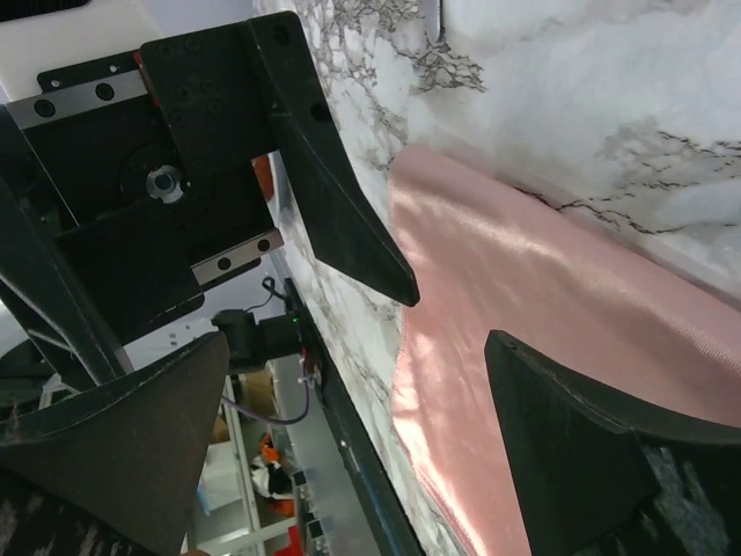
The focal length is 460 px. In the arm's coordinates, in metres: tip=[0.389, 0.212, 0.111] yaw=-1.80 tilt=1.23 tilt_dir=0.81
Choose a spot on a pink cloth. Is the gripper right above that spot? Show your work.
Pink cloth: at (503, 263)
Where the gripper would land: (569, 295)
Error right in the picture ≈ -0.030 m
Error up in the picture ≈ 0.006 m
Picture right, in the arm's axes = (cos(yaw), sin(yaw)) = (cos(-1.80), sin(-1.80)) = (-0.227, -0.974)
Picture up, in the arm's axes = (-sin(yaw), cos(yaw)) = (0.974, -0.227)
Move = error right · picture right + error up · picture up = -0.030 · (-0.227, -0.974) + 0.006 · (0.974, -0.227) = (0.013, 0.028) m
Goal = tip + move = (0.389, 0.212) + (0.013, 0.028) = (0.402, 0.240) m
Length of the move = √(0.013² + 0.028²) = 0.031 m
Lined up (within 0.02 m)? 0.031 ≥ 0.02, so no
